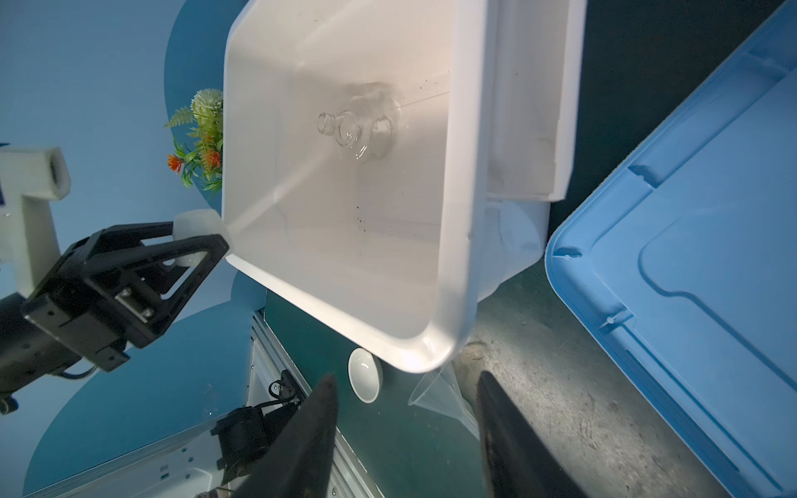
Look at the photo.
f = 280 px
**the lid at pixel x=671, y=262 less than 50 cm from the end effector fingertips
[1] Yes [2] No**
1

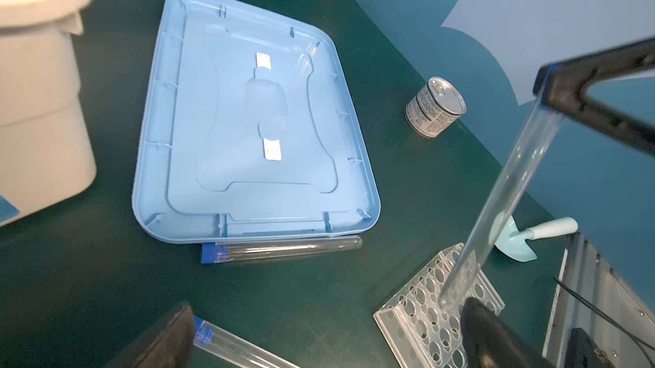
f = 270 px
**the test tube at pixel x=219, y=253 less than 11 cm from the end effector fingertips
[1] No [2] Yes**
1

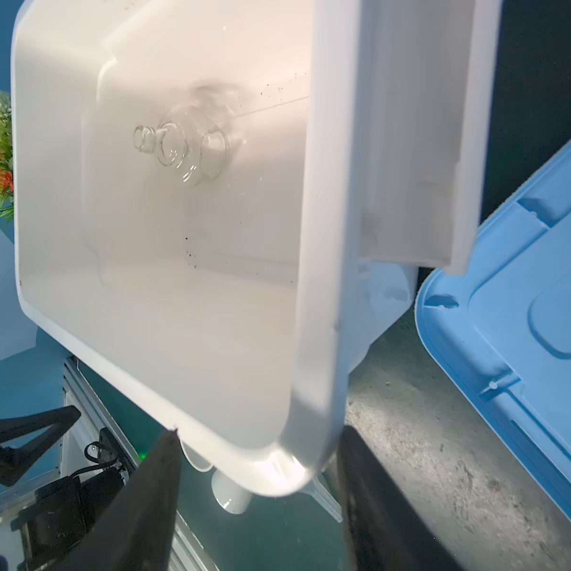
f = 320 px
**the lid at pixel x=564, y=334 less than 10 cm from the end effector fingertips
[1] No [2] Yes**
1

